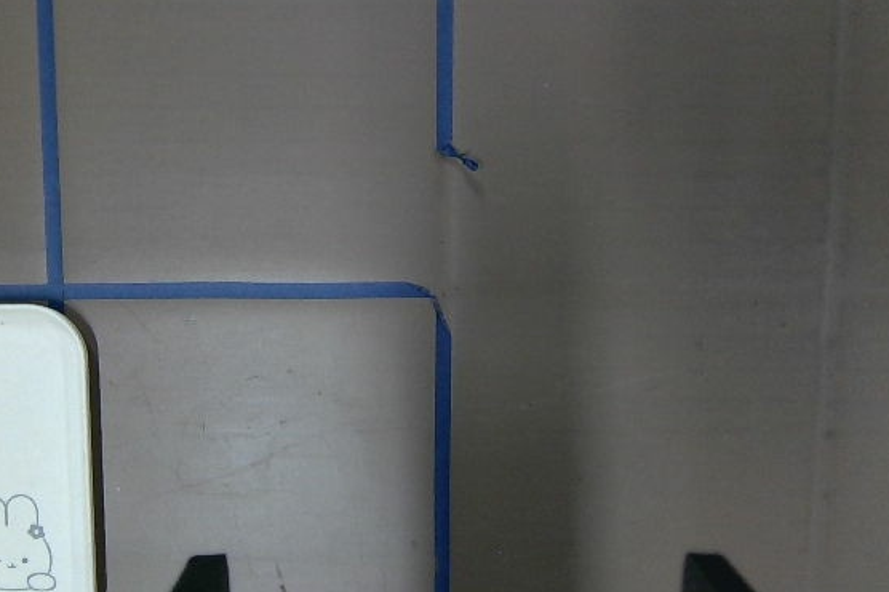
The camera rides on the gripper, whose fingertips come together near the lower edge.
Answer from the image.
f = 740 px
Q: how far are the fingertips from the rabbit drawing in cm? The rabbit drawing is located 42.5 centimeters from the end effector's fingertips.
